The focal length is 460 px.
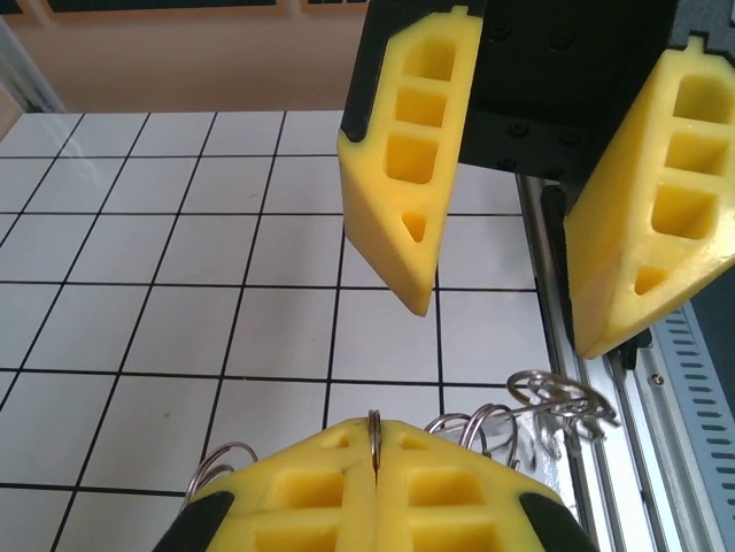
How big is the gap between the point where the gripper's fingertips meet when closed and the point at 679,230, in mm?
79

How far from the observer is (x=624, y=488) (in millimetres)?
349

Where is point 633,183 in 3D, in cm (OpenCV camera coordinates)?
(5.4, -1.9, 9.0)

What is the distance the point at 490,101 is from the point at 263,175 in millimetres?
465

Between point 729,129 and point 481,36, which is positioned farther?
point 481,36

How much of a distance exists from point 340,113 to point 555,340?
0.411m

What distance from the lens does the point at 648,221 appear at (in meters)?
0.087

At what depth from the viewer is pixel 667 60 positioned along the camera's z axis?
9.3 cm

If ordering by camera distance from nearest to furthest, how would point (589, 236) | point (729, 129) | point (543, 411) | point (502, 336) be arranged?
point (729, 129), point (589, 236), point (543, 411), point (502, 336)

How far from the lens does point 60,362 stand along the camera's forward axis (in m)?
0.435

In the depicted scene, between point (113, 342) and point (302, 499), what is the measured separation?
1.448 feet

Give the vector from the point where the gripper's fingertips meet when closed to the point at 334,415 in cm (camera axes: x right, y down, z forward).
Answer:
(-2.8, 8.4, 29.9)

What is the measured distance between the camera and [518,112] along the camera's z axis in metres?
0.139

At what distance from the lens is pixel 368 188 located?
94mm

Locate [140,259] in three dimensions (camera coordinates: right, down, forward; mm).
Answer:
(-249, -21, 502)

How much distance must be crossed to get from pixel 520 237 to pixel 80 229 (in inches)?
19.91

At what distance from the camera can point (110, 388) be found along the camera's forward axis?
418 mm

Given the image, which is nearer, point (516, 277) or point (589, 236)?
point (589, 236)

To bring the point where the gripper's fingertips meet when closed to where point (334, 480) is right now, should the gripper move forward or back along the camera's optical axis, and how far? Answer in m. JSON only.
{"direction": "back", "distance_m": 0.023}

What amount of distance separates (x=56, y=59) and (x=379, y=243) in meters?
0.795

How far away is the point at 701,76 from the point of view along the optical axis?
3.62 inches

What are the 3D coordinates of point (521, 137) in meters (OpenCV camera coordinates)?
(0.050, -0.045, 0.144)

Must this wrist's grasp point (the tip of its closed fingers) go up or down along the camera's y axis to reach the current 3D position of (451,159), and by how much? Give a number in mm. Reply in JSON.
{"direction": "up", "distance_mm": 59}

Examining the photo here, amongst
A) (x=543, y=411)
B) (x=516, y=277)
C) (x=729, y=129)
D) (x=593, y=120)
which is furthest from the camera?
(x=516, y=277)

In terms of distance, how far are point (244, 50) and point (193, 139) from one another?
0.149 m

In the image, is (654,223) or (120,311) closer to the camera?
(654,223)

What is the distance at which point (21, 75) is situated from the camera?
0.673 metres
